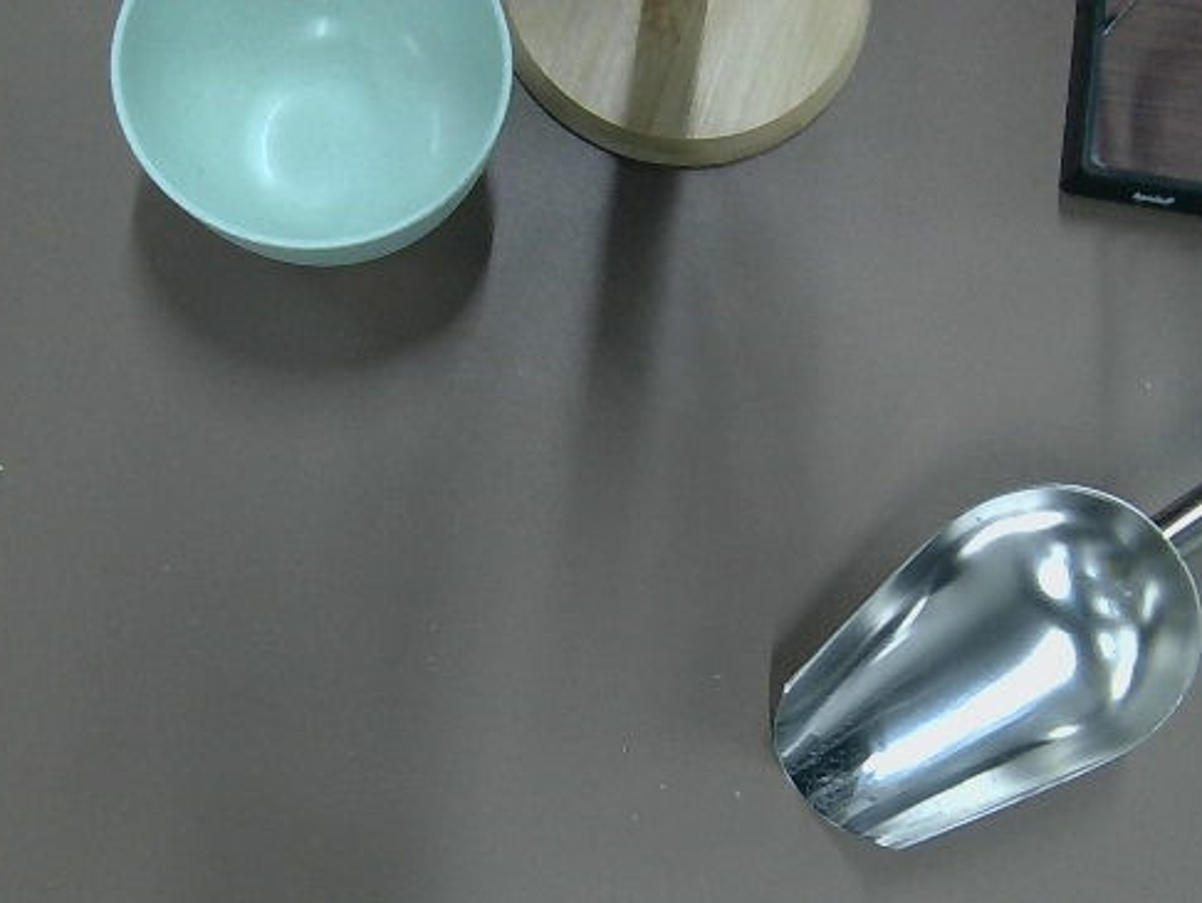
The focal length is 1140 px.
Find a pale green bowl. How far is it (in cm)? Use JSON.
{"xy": [317, 129], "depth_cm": 42.9}
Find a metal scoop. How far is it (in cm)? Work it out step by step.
Pixel: (1025, 649)
Opposite edges: (1029, 488), (1139, 739)
Span in pixels = √((1139 - 1029)² + (739 - 488)²) = 274 px
Physical span ≈ 9.3 cm
Distance from the camera = focal length · physical span / span in pixels = 1140 · 9.3 / 274 = 38.7 cm
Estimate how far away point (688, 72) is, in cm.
44.0
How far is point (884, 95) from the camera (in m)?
0.45
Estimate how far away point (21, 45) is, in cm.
44.1
